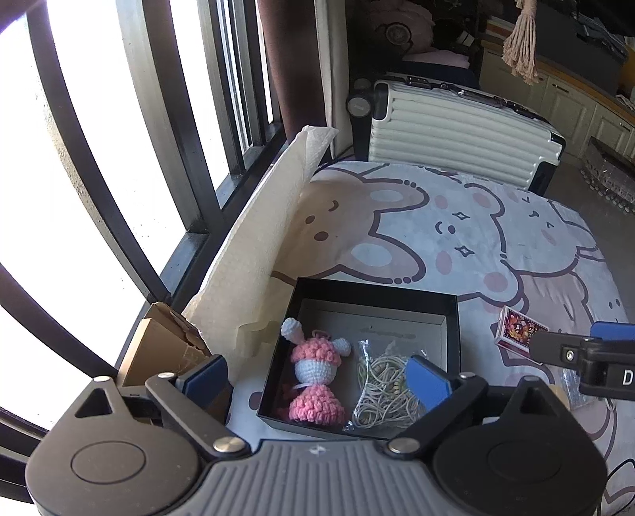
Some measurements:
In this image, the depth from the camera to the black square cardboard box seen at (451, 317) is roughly 0.32 m.
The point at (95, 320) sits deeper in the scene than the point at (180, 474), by 0.21 m.
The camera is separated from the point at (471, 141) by 0.52 m.
